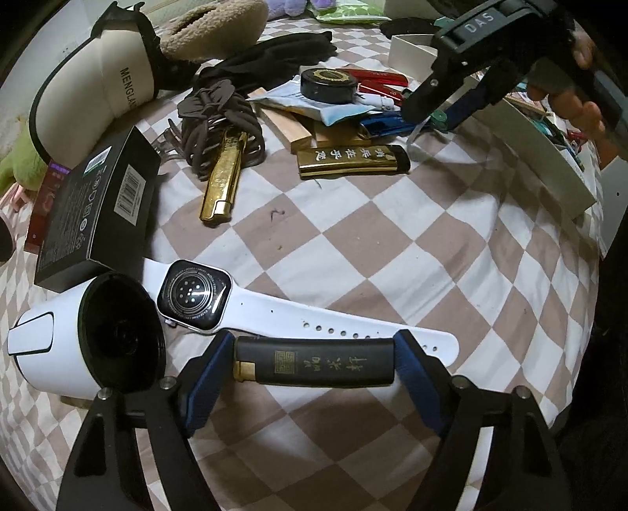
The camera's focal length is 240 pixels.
whether the surface at (x=325, y=406) is farther from the viewer than the surface at (x=331, y=218)
Write 1 for yes and 0 for no.
Answer:
0
What's the z-distance of the surface at (x=412, y=370) from the camera? (Unit: inches) Round it.
Answer:
about 3 inches
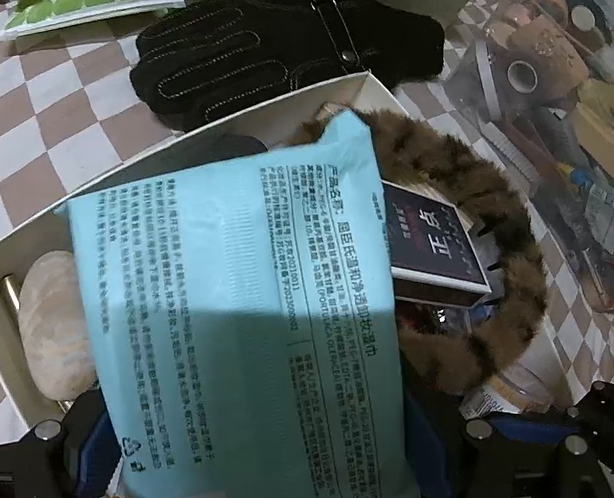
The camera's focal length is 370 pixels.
whether the surface at (x=54, y=168) is farther from the viewer than the surface at (x=59, y=397)
Write 1 for yes and 0 for no.
Answer:
1
What's the z-distance of the surface at (x=119, y=66) from the camera? (Unit: inches) Round it.
Answer:
about 9 inches
